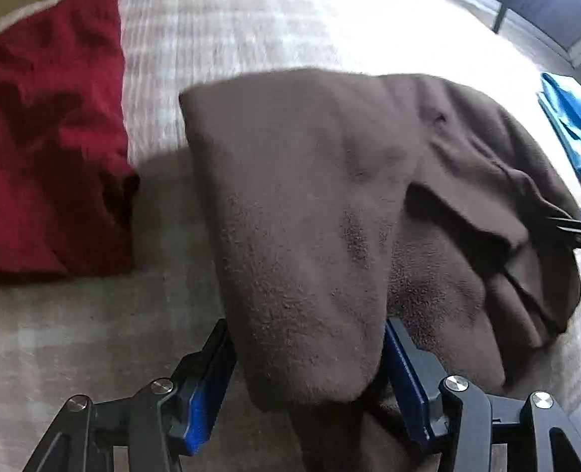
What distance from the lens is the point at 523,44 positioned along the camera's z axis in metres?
0.403

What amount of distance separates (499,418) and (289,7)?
1.119 ft

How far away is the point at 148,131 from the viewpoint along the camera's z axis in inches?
6.88

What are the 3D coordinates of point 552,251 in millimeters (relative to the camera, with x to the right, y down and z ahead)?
(177, 10, 155)

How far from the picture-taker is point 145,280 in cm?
14.9

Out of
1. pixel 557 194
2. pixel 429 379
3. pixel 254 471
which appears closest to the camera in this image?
pixel 429 379

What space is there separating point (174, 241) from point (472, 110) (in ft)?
0.689

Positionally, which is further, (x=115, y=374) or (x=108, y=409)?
(x=115, y=374)

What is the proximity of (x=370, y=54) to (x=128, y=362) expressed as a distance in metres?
0.310

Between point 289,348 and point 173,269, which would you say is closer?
point 289,348

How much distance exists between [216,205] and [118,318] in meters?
0.092

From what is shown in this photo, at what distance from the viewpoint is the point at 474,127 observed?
17.6cm

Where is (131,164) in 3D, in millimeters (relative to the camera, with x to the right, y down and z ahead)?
(-97, -43, 167)

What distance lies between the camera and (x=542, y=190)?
163mm

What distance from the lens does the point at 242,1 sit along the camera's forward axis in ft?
0.775

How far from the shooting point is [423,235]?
5.53 inches

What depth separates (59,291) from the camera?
0.135 m

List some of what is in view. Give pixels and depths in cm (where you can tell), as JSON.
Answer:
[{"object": "checked bed cover", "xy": [225, 33], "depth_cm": 21.6}, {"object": "brown fleece garment", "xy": [340, 215]}, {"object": "red garment", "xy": [20, 138]}]
